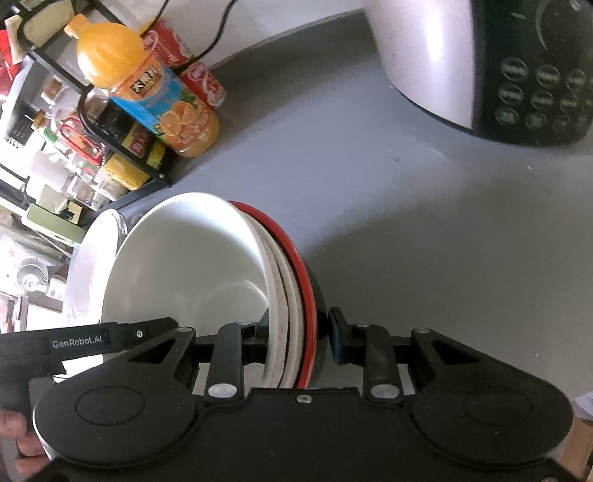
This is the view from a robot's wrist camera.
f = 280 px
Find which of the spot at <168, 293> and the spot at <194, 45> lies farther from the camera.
the spot at <194, 45>
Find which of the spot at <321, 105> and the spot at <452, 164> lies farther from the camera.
the spot at <321, 105>
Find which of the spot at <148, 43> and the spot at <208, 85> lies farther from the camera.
the spot at <208, 85>
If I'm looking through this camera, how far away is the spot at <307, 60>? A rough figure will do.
37 centimetres
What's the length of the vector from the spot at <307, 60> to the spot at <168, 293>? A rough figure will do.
40 centimetres
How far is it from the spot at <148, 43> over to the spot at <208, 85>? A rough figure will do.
14 centimetres
